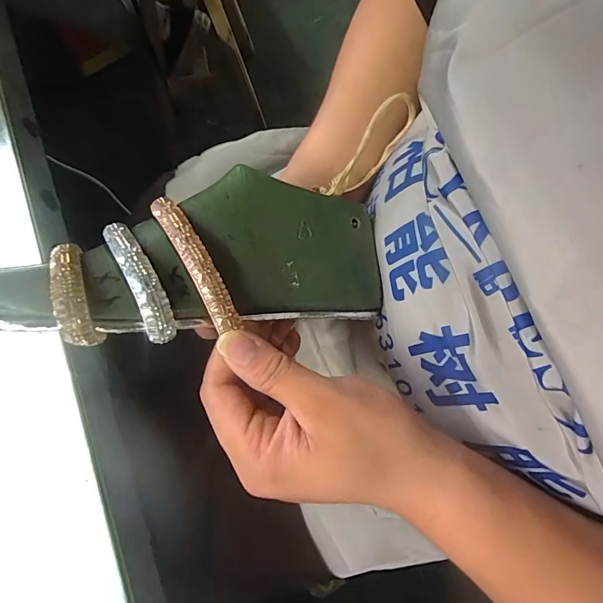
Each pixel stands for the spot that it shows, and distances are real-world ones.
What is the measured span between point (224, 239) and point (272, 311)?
48 mm

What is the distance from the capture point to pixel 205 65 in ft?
3.442

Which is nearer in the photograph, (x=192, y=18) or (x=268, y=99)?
(x=192, y=18)

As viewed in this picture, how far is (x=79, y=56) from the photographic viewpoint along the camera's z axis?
119.5 centimetres

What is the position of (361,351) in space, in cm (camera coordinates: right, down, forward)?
(5.1, 4.3, 33.5)

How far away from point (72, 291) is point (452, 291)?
0.186 meters

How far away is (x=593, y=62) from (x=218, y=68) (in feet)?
3.737

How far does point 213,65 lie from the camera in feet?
3.479

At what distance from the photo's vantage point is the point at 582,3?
5.19 inches

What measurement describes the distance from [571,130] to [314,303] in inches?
5.67

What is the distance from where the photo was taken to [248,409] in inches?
7.43

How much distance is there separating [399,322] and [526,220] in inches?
4.37

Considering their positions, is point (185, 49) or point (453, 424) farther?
point (185, 49)

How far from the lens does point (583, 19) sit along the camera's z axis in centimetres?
13.2

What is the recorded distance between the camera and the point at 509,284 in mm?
182

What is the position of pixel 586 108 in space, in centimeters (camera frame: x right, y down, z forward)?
(9.9, -6.7, 13.7)

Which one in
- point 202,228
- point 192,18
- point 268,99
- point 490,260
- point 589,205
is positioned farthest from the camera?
point 268,99

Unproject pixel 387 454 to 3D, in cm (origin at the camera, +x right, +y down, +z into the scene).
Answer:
(3.8, 6.7, 17.2)

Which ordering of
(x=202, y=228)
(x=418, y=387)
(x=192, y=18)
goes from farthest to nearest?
1. (x=192, y=18)
2. (x=418, y=387)
3. (x=202, y=228)

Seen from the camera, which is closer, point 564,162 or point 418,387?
point 564,162

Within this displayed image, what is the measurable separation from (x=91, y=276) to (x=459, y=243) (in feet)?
0.609

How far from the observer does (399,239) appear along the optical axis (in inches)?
9.67

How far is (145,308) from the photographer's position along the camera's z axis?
179 mm
